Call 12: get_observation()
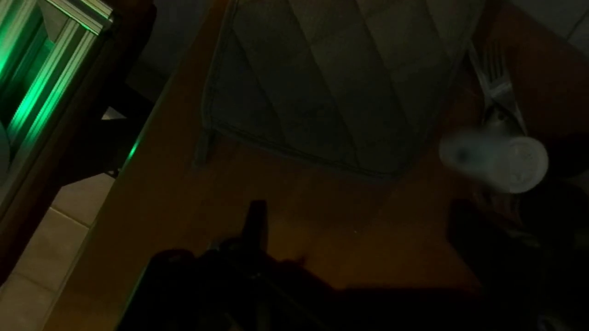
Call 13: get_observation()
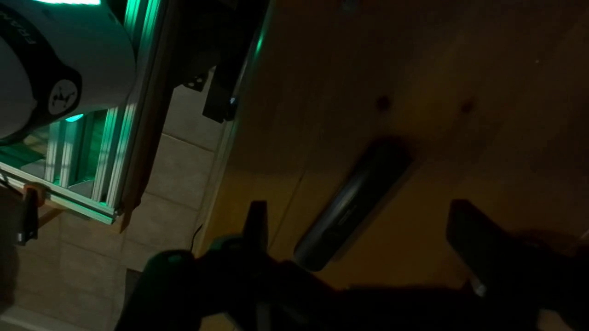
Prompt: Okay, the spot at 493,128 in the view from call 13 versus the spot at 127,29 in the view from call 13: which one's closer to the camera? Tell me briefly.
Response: The spot at 493,128 in the view from call 13 is nearer.

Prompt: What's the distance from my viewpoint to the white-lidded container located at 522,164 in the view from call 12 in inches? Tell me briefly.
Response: Depth: 11.1 in.

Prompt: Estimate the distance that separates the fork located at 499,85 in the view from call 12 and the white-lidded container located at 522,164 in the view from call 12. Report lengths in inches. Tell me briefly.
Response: My estimate is 3.2 in.

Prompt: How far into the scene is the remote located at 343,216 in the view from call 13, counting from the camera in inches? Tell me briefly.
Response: 13.9 in or so.

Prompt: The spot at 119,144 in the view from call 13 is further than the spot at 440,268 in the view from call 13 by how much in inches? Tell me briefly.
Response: I'd say 2.9 in.

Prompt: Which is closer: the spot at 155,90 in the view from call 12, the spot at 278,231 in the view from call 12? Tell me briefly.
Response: The spot at 278,231 in the view from call 12, I think.

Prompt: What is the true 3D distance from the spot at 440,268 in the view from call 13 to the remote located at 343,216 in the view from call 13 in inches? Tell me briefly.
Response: Roughly 6.0 in in a straight line.

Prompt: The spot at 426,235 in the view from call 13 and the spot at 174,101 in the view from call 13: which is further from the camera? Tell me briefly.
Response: That would be the spot at 174,101 in the view from call 13.

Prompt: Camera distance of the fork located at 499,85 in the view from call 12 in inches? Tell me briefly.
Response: Close to 12.3 in.

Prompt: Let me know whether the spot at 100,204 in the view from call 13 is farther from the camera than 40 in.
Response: no

